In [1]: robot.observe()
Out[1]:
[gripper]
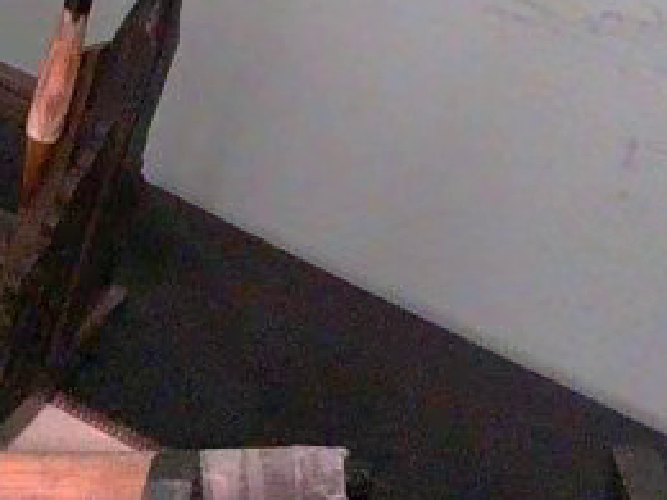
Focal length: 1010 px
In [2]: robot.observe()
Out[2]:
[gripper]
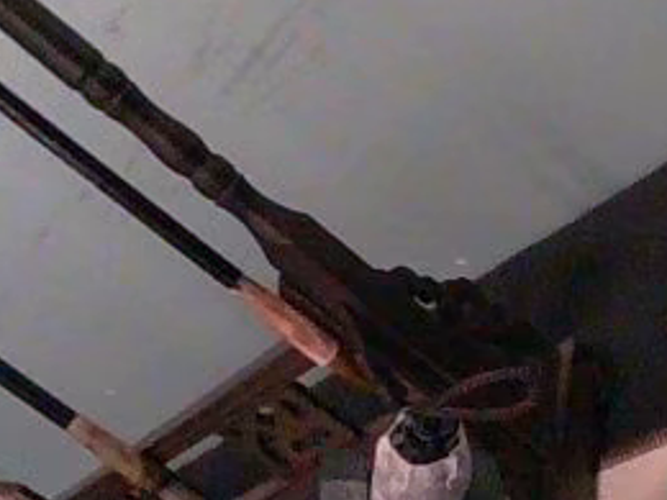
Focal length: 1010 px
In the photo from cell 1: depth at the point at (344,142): 445 mm.
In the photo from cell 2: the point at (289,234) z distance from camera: 300 mm.
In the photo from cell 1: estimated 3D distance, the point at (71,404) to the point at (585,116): 227 mm.
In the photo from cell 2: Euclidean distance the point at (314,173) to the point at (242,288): 209 mm.
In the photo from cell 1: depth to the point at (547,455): 408 mm.
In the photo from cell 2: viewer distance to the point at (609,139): 443 mm.
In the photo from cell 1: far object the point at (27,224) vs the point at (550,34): The point at (550,34).
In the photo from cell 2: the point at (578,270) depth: 437 mm.
